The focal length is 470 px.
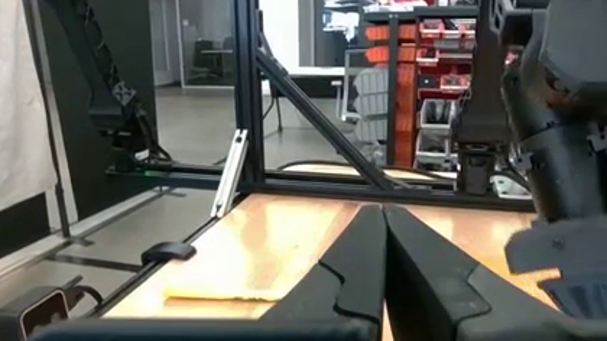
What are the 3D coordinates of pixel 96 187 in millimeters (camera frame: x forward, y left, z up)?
(2739, 1172, -89)

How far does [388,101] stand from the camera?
8.329ft

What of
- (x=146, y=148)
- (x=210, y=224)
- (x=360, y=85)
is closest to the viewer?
(x=210, y=224)

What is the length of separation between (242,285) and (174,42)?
4.68 metres

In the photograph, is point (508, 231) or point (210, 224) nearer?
point (508, 231)

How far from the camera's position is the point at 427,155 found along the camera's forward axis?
2.33 metres

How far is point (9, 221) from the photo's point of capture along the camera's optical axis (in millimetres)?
2316

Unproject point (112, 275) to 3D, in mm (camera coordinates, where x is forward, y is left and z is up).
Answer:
(2216, 868, -473)

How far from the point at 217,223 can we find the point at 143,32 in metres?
2.56

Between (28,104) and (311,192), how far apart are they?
6.798ft

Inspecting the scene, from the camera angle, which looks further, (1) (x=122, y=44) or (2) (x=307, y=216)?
(1) (x=122, y=44)

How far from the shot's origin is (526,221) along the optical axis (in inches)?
24.58

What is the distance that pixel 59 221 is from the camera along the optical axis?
2.57 meters

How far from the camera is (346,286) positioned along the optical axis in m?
0.07

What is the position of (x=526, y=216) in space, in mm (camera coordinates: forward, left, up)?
(645, -316, -64)

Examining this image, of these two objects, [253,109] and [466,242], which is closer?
[466,242]

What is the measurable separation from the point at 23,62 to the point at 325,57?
2.87 meters

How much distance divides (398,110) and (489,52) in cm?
195.2

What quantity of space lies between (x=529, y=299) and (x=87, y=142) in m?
2.86

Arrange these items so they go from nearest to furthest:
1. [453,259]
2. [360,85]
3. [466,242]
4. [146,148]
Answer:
[453,259] < [466,242] < [146,148] < [360,85]

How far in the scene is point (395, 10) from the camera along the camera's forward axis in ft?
7.96

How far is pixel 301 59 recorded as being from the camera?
4.65m

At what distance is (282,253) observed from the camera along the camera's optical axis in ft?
1.86
